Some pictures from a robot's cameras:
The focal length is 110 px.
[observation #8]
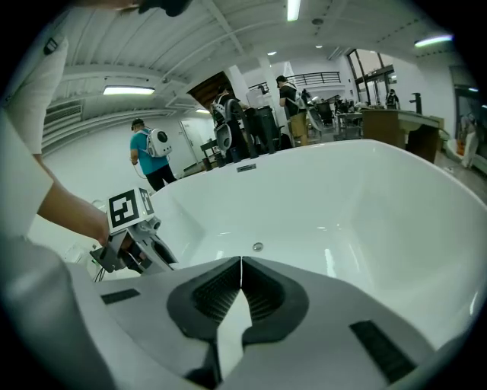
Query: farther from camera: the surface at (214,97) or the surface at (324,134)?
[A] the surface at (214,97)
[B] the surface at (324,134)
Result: A
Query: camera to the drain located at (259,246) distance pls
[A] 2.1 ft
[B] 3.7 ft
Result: A
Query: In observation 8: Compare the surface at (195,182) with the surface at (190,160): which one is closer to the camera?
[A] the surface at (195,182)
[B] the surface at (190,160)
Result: A
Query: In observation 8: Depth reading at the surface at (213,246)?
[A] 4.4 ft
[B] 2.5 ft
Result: B
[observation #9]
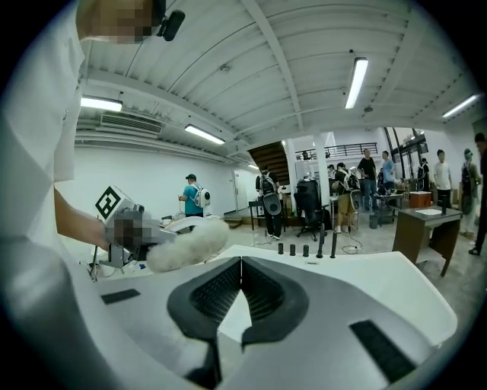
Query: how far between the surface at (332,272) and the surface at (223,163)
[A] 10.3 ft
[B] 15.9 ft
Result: B
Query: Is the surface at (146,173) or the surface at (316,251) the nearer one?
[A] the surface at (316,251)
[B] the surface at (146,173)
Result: A
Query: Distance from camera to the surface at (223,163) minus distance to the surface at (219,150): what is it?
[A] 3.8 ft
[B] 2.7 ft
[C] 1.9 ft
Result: B
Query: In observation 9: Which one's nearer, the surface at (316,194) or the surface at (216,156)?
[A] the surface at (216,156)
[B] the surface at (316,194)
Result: B
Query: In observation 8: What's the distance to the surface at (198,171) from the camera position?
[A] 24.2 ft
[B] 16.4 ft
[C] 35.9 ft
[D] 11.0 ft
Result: D
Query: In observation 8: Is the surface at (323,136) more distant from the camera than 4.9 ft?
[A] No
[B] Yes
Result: B
